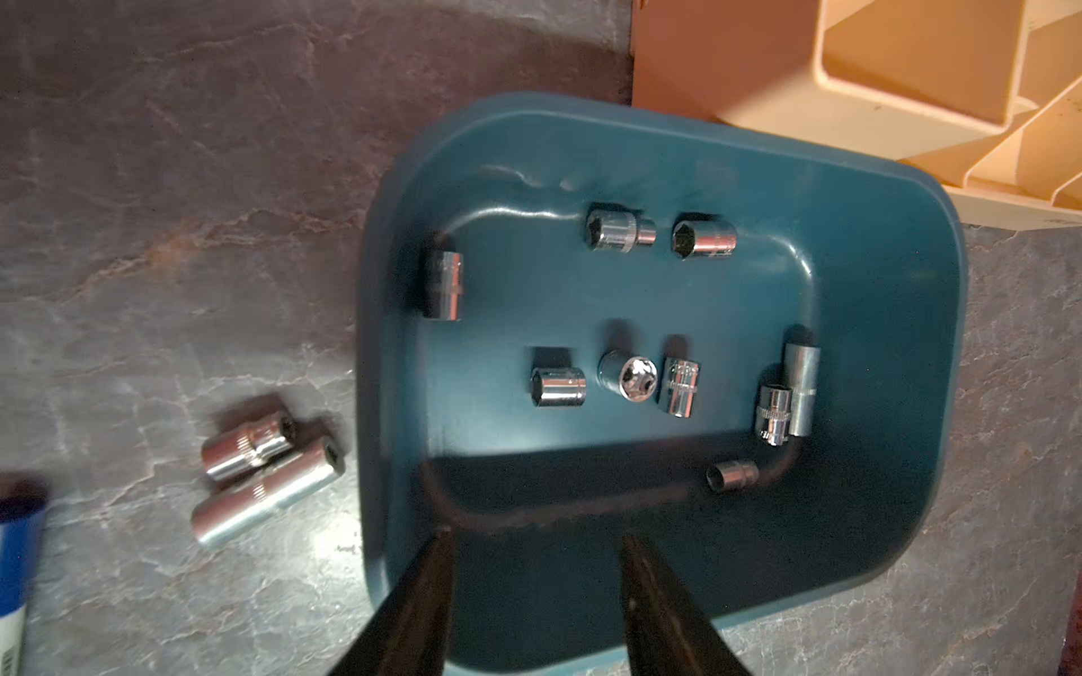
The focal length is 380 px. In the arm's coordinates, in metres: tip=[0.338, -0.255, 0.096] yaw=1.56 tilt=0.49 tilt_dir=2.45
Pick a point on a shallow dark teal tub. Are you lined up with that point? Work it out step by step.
Shallow dark teal tub: pixel (879, 194)
Going straight down, the gripper lands at: (479, 437)
Error right in the image: about 0.158 m
Error up in the image: about 0.098 m
Image right, in the arm's axes = (cos(yaw), sin(yaw)) = (cos(1.56), sin(1.56)) = (0.011, 1.000)
Image up, in the arm's axes = (-sin(yaw), cos(yaw)) = (-1.000, 0.011)
Move = error right * image right + error up * image up = 0.158 * (0.011, 1.000) + 0.098 * (-1.000, 0.011) = (-0.096, 0.159) m
New position = tip + move = (0.338, -0.255) + (-0.096, 0.159) = (0.242, -0.096) m
Distance to move = sqrt((-0.096)^2 + 0.159^2) = 0.186 m
Lined up (within 0.02 m)? 0.186 >= 0.02, so no
